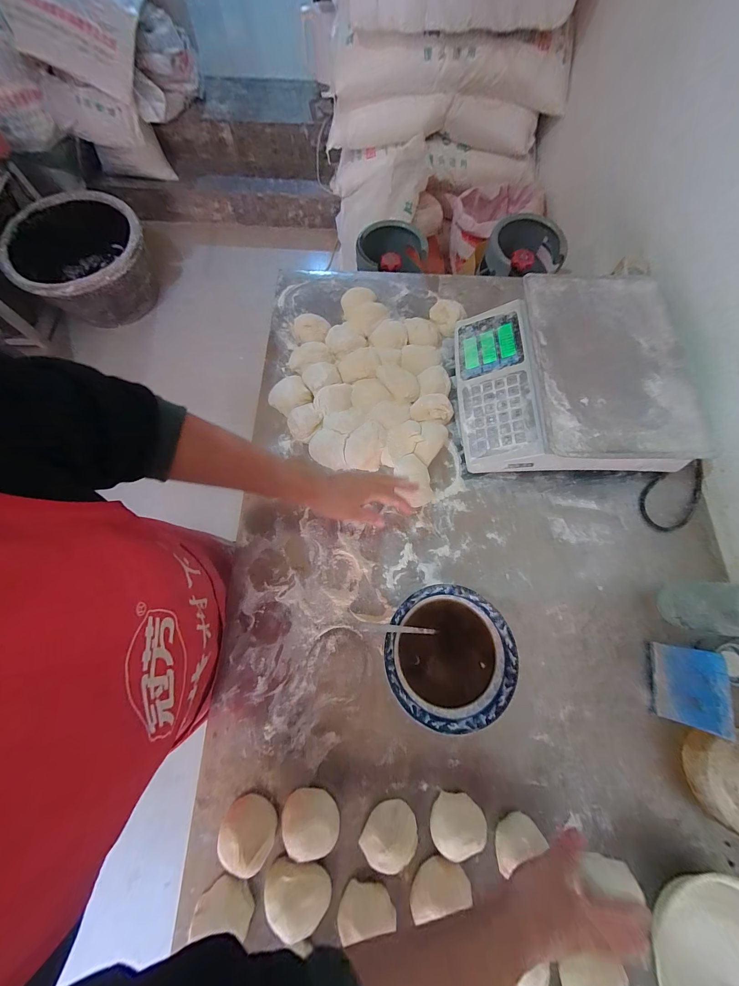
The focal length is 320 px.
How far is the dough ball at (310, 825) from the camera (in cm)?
39.9
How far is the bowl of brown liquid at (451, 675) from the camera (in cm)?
45.2
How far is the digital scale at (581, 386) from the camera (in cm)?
54.9
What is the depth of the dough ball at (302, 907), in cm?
38.1
